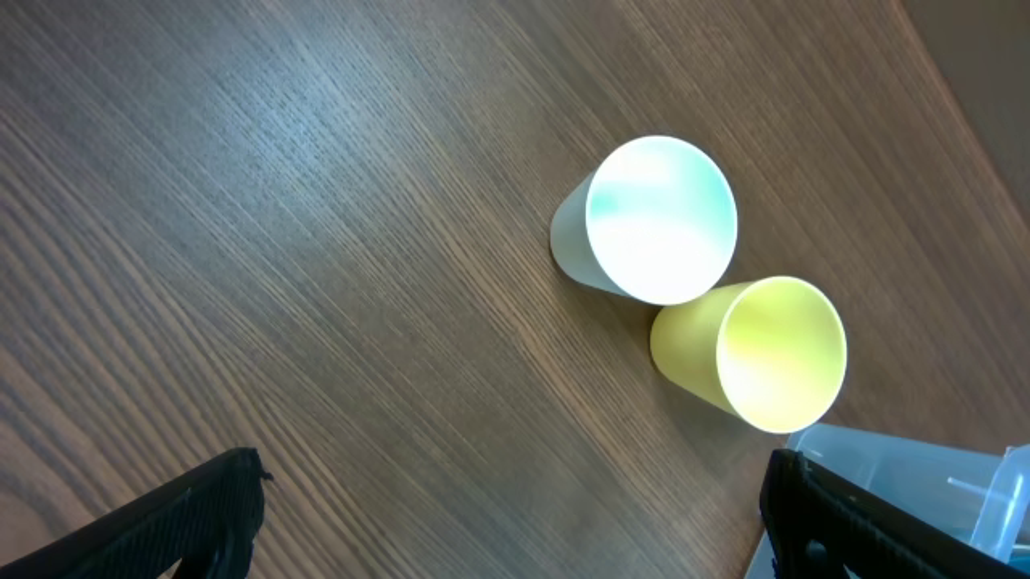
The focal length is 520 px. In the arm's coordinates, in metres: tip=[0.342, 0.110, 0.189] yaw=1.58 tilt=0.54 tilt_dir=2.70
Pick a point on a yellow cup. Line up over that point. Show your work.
Yellow cup: at (749, 344)
Where the gripper would land: (421, 359)
Offset right in the picture ≈ 0.190 m
Offset up in the picture ≈ 0.007 m
Picture right, in the arm's axes = (cos(yaw), sin(yaw)) = (cos(1.58), sin(1.58)) = (-0.009, 1.000)
Picture up, in the arm's axes = (-sin(yaw), cos(yaw)) = (-1.000, -0.009)
Move = offset right * picture right + offset up * picture up = 0.190 * (-0.009, 1.000) + 0.007 * (-1.000, -0.009) = (-0.009, 0.190) m
New position = tip + move = (0.342, 0.110) + (-0.009, 0.190) = (0.333, 0.300) m
Distance to move = sqrt((-0.009)^2 + 0.190^2) = 0.190 m
Lined up before the move (within 0.02 m)? 0.190 >= 0.02, so no
